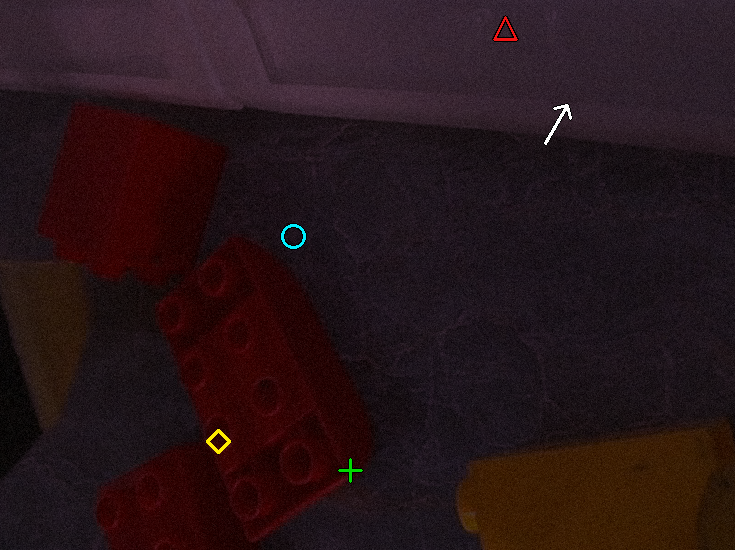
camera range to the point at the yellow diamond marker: 16 centimetres
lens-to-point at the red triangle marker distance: 12 centimetres
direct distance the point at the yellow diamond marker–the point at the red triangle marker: 11 centimetres
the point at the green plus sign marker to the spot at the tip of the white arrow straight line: 8 centimetres
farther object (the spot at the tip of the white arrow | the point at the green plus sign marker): the point at the green plus sign marker
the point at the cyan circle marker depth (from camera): 19 centimetres
